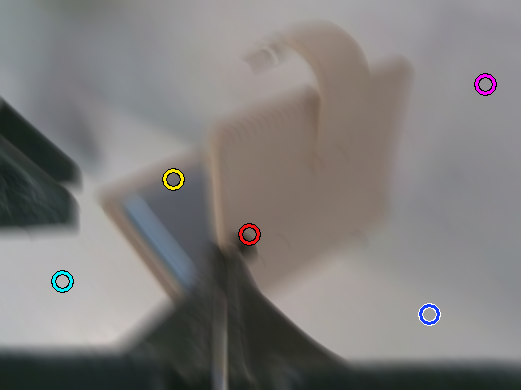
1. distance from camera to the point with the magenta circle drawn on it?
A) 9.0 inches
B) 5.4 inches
A) 9.0 inches
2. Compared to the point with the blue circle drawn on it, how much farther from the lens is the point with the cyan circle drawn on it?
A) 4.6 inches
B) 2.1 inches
B) 2.1 inches
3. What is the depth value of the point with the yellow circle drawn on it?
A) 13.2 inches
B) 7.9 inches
B) 7.9 inches
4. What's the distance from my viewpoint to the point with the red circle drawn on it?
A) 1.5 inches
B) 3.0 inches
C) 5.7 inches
C) 5.7 inches
